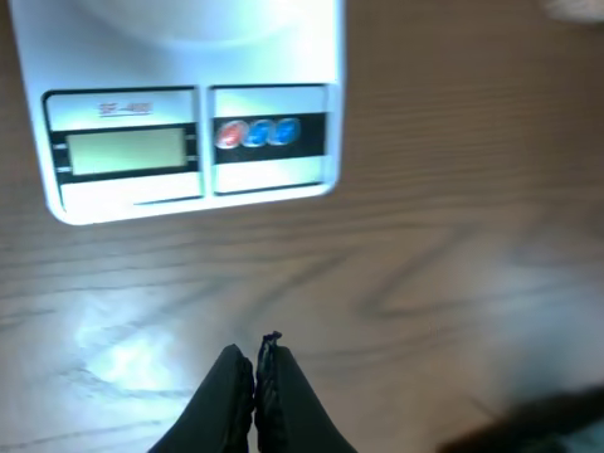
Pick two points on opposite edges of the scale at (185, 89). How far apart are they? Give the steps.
Physical size: about 15.2 cm
Opposite edges: (30, 112), (342, 112)
Apparent size = 342 - 30 = 312 px
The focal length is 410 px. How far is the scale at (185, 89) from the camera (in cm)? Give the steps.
Distance = focal length * physical size / apparent size = 410 * 15.2 / 312 = 20.0 cm
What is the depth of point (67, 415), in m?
0.227
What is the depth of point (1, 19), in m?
0.177
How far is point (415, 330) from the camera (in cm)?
30.5
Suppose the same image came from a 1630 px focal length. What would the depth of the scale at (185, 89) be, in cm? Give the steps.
Distance = focal length * physical size / apparent size = 1630 * 15.2 / 312 = 79.4 cm
